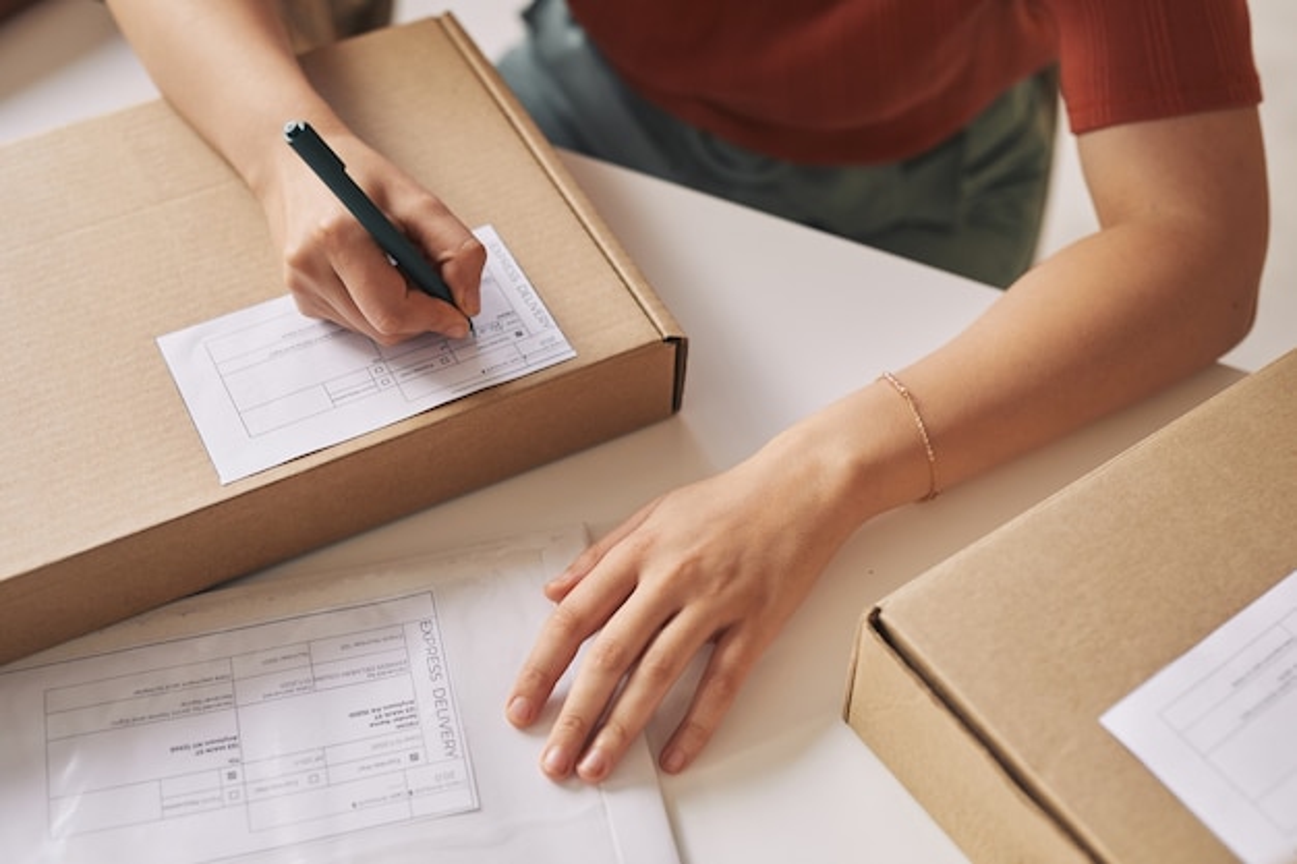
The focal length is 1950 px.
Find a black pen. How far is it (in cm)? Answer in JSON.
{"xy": [365, 210], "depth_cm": 91.8}
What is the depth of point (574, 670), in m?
0.928
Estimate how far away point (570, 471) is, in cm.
100.1
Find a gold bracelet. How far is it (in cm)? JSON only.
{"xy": [920, 432], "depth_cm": 97.7}
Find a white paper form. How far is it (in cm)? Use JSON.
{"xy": [344, 371], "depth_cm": 95.5}
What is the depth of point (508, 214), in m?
1.013
